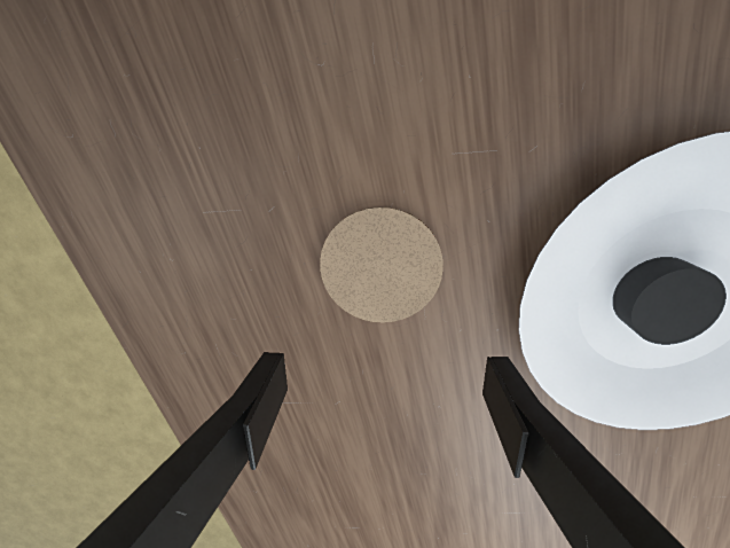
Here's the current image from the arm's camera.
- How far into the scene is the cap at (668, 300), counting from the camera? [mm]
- Approximately 219 mm.
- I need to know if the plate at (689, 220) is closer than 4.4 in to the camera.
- nope
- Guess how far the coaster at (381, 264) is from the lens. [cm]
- 24.9 cm.
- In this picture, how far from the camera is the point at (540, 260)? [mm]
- I'd estimate 222 mm.
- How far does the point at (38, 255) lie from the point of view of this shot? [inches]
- 40.6 in, roughly.
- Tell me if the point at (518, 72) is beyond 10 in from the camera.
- nope
